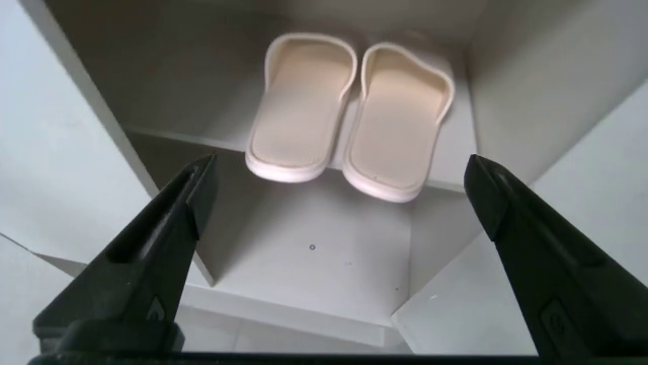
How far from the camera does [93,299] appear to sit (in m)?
0.07

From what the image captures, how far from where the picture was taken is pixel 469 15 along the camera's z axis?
34.6cm

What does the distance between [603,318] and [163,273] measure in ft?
0.31

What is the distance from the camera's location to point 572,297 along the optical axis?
0.07 m

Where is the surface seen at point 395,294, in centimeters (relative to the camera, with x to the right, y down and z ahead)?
(9.0, 13.9, 41.0)

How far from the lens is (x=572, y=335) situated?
0.07m

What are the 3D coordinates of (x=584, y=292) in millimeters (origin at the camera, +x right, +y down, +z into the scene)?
(55, 23, 70)

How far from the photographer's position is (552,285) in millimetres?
80

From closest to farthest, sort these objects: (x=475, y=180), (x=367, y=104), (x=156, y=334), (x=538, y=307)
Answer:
(x=156, y=334) → (x=538, y=307) → (x=475, y=180) → (x=367, y=104)

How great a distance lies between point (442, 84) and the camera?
0.26 metres

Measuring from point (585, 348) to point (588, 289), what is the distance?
0.01 metres

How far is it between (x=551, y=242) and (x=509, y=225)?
0.056 ft

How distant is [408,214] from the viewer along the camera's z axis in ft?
1.51

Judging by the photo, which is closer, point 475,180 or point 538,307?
point 538,307

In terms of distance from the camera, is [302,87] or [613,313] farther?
[302,87]

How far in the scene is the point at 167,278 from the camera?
0.08m

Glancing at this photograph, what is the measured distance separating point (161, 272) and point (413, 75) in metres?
0.24
